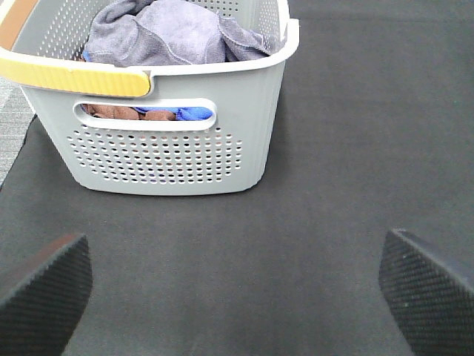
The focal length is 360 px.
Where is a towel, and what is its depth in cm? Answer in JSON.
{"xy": [174, 33], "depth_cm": 50.1}
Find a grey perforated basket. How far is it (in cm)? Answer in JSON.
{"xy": [171, 148], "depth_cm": 35.4}
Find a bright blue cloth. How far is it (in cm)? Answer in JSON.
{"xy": [194, 114], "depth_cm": 42.6}
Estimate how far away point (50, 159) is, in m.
0.46
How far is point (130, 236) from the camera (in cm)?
39.7
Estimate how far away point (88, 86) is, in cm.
28.3
